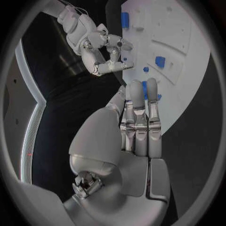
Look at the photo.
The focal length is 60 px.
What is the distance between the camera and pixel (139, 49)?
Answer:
19.5 cm.
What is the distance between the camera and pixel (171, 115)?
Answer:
15.1 cm.
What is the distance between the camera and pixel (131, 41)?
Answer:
20.1 cm.
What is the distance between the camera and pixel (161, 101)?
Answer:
18.1 cm.
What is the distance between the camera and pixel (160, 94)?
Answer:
17.7 cm.
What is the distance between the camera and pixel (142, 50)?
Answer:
18.3 cm.
